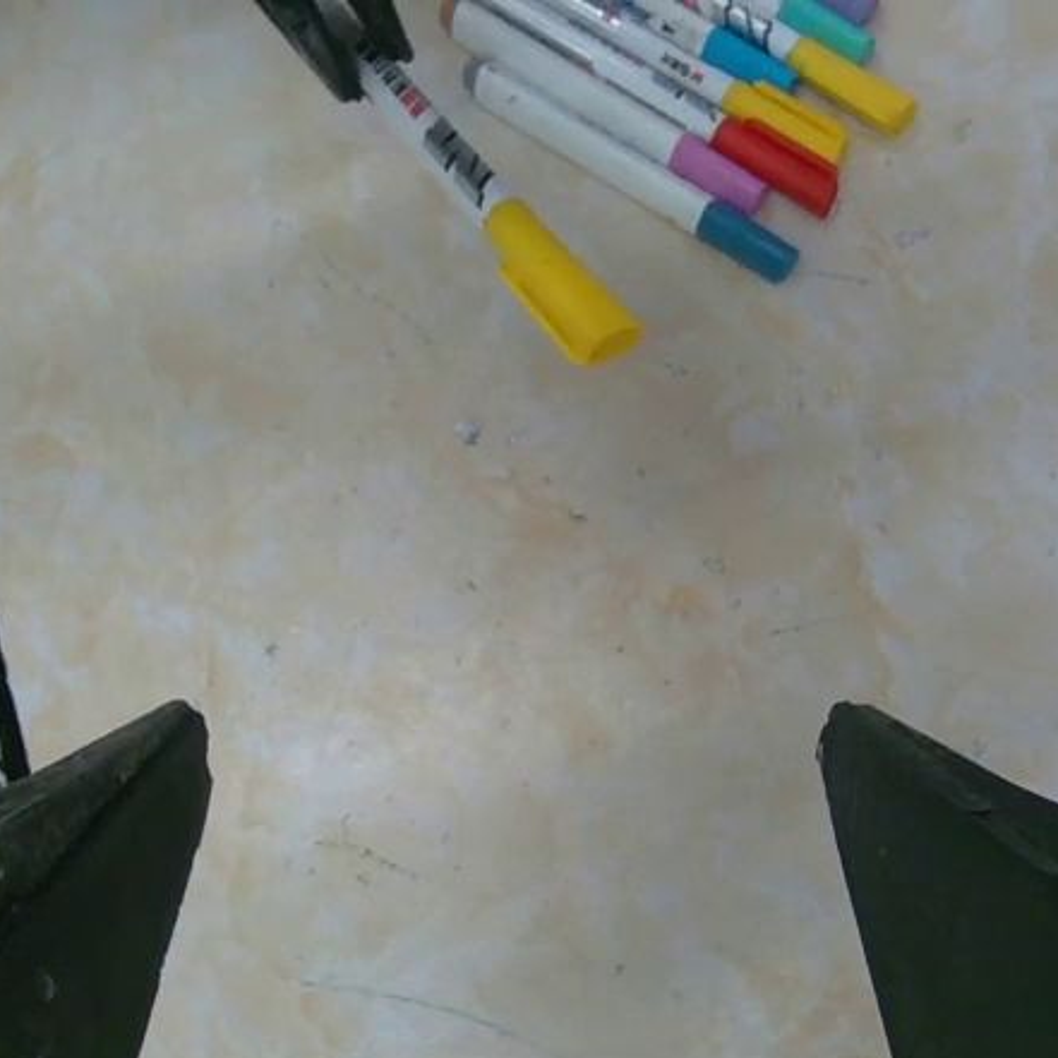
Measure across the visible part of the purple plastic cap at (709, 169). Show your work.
Real size ~ 3.2 cm
Opposite edges: (674, 148), (762, 202)
Size in pixels = sqrt((762 - 674)**2 + (202 - 148)**2) = 103 px
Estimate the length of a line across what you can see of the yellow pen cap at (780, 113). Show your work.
Real size ~ 3.9 cm
Opposite edges: (728, 89), (845, 144)
Size in pixels = sqrt((845 - 728)**2 + (144 - 89)**2) = 129 px
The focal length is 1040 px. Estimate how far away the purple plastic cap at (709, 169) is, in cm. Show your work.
Depth = focal length * real size / size in pixels = 1040 * 3.2 / 103 = 32.3 cm
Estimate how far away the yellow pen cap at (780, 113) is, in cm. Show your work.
Depth = focal length * real size / size in pixels = 1040 * 3.9 / 129 = 31.4 cm
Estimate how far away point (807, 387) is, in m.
0.308
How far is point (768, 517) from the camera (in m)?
0.304
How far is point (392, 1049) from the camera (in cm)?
29.6
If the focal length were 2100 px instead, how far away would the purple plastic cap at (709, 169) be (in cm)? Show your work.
Depth = focal length * real size / size in pixels = 2100 * 3.2 / 103 = 65.2 cm
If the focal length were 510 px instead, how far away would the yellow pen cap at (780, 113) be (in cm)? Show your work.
Depth = focal length * real size / size in pixels = 510 * 3.9 / 129 = 15.4 cm
